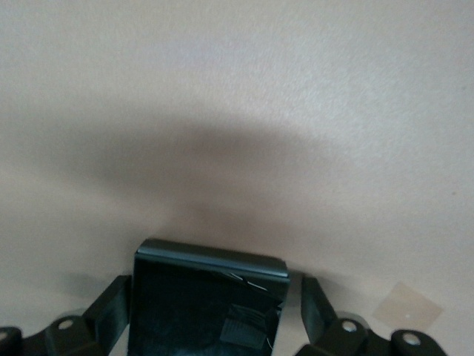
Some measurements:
Is 50 millimetres more than the distance from the fingertips to the small black flip phone at pixel <210, 297>? Reply YES or NO.
=> YES
